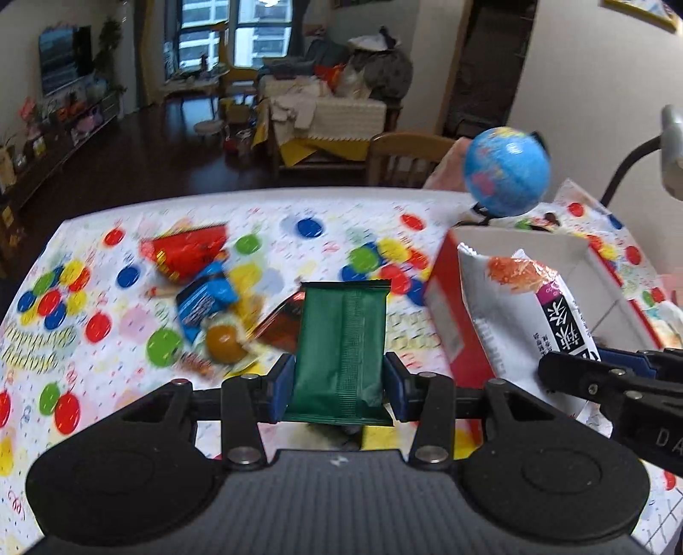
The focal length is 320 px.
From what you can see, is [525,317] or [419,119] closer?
[525,317]

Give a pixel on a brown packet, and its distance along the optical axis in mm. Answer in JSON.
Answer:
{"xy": [282, 320], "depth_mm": 315}

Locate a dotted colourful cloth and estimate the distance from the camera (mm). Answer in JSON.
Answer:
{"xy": [107, 325], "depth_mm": 308}

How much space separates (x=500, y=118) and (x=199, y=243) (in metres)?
3.595

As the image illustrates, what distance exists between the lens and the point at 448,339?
0.331 meters

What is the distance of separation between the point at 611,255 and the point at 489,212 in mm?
365

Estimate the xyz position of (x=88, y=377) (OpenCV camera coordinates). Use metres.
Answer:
(-0.272, 0.101, 0.258)

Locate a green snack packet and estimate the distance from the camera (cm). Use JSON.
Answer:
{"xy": [342, 342], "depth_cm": 16.1}

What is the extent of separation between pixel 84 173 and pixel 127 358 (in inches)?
108.83

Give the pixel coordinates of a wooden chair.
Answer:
[406, 158]

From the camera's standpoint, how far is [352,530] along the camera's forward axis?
0.040m

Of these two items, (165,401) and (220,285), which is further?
(220,285)

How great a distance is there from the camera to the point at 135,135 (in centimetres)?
255.1

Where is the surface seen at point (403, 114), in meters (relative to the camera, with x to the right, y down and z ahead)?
(0.432, -1.132, 1.880)

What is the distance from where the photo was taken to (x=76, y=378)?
25.2 centimetres

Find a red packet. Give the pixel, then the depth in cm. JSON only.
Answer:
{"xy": [188, 252], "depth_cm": 32.5}

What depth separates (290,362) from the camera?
142 mm

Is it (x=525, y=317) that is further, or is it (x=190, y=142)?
(x=190, y=142)

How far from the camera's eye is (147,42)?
8.975 feet

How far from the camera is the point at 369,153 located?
81.6cm

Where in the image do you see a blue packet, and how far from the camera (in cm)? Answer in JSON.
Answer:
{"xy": [205, 299], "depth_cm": 30.3}

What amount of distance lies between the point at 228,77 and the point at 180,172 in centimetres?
232.4

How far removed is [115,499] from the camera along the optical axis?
0.122 feet
